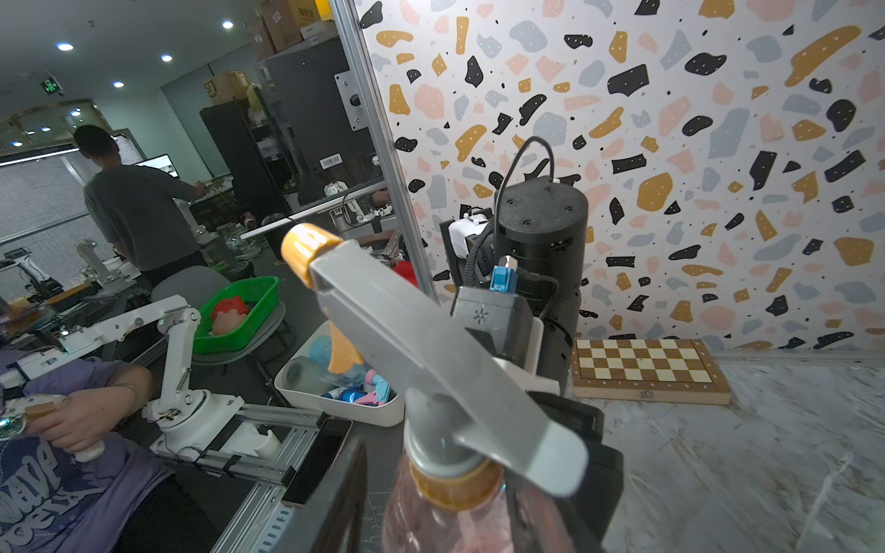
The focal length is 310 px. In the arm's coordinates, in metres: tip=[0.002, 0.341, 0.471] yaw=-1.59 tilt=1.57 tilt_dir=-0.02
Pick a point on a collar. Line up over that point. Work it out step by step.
Collar: at (455, 484)
Going straight down, the gripper lands at: (438, 451)
Gap right in the image ≈ 0.005 m
Gap up in the image ≈ -0.012 m
Image right, in the arm's axes = (cos(yaw), sin(yaw)) = (cos(-1.59), sin(-1.59)) = (-0.019, -1.000)
Image up, in the arm's axes = (-sin(yaw), cos(yaw)) = (1.000, -0.019)
Move = gap right · image right + gap up · image up = 0.005 · (-0.019, -1.000) + (-0.012) · (1.000, -0.019) = (-0.012, -0.005) m
Target = tip + move = (0.002, 0.341) + (-0.012, -0.005) = (-0.010, 0.336) m
Distance to move = √((-0.012)² + (-0.005)²) = 0.013 m
Lined up already (within 0.02 m)? 0.013 < 0.02, so yes
